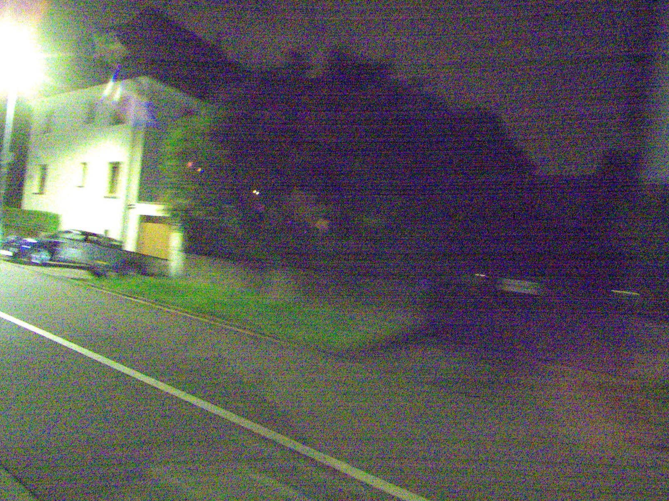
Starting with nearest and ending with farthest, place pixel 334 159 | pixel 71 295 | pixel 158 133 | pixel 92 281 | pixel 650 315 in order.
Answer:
pixel 650 315 → pixel 334 159 → pixel 71 295 → pixel 92 281 → pixel 158 133

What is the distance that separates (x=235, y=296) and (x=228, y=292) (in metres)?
0.33

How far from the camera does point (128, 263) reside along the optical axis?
1092 cm

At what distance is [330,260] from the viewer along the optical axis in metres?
9.04

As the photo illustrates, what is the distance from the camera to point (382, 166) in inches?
326

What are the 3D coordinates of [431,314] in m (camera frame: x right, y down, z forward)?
(1.91, 1.20, 7.99)

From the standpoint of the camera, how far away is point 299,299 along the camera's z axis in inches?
367

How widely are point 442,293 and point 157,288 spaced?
6.04 metres

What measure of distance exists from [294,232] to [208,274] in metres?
3.19

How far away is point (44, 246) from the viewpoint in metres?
13.0

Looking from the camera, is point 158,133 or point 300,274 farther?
point 158,133

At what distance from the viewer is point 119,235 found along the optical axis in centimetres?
1713

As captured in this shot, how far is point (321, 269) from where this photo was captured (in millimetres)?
9409

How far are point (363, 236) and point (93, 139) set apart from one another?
621 inches

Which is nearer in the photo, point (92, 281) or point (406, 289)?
point (406, 289)

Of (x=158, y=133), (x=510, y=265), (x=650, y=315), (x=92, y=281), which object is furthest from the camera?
(x=510, y=265)

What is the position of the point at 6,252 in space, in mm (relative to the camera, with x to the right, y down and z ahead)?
(-9683, 81, 12638)

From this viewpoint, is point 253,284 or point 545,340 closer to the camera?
point 545,340

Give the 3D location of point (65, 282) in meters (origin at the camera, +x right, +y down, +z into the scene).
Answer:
(-6.18, 0.73, 9.79)

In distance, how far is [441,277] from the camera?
857 centimetres

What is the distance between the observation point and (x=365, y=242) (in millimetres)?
8489

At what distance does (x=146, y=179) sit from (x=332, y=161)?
11.7 metres

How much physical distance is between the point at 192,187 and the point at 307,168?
12.0ft
